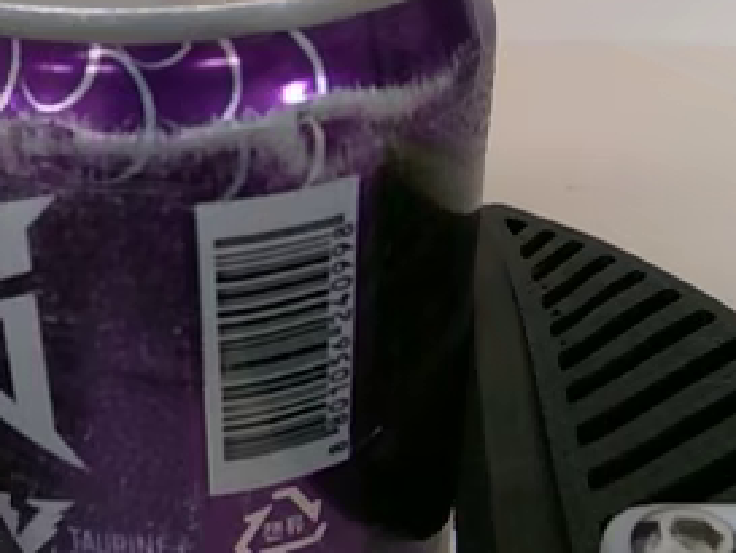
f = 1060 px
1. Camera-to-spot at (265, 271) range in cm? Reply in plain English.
It's roughly 8.1 cm from the lens.
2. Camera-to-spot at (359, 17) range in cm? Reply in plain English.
It's roughly 7.6 cm from the lens.
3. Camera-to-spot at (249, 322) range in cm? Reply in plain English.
It's roughly 8.3 cm from the lens.
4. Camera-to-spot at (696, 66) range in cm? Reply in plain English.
It's roughly 33.9 cm from the lens.
